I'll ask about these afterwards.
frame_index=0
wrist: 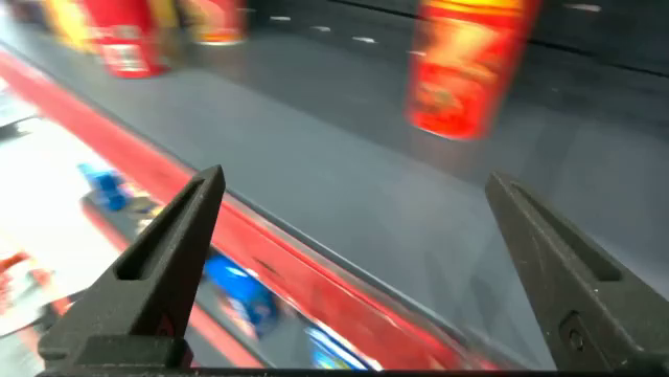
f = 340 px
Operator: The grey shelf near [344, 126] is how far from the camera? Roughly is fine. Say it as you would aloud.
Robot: Thirty-five centimetres
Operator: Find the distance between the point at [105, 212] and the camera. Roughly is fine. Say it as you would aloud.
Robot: Eighty-four centimetres
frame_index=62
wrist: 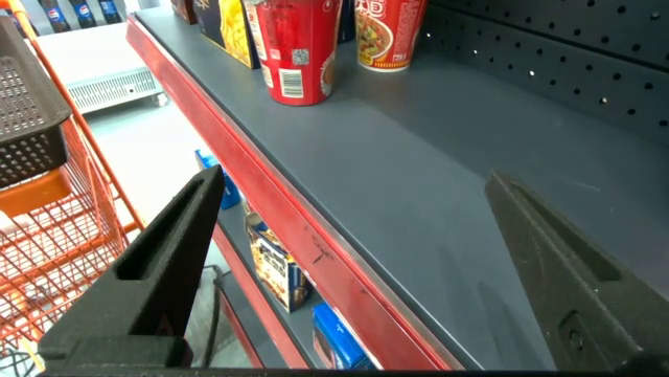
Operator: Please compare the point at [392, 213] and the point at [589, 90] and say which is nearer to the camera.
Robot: The point at [392, 213]
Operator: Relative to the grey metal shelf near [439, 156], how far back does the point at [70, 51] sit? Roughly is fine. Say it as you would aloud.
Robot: One hundred twenty-four centimetres
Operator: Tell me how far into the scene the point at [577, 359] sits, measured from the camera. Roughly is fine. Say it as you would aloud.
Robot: Eight centimetres
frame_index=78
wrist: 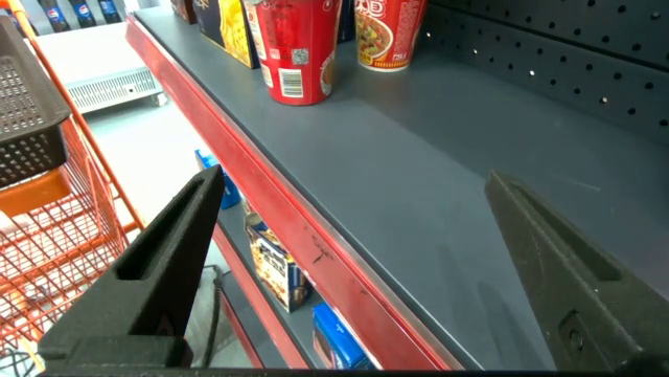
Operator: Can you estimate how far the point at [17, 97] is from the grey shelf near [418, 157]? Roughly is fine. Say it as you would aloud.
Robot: Fifty-two centimetres
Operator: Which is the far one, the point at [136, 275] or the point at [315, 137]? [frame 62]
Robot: The point at [315, 137]
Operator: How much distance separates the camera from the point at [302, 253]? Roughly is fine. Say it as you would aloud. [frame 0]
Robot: Twenty-five centimetres
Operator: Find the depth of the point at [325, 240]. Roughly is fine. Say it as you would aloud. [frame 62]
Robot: Twenty-five centimetres
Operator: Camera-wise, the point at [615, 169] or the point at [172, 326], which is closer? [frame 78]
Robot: The point at [172, 326]
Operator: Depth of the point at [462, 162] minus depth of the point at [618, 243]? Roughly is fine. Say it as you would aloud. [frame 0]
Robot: Six centimetres
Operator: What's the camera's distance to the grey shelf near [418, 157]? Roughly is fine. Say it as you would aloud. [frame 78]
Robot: Thirty-one centimetres
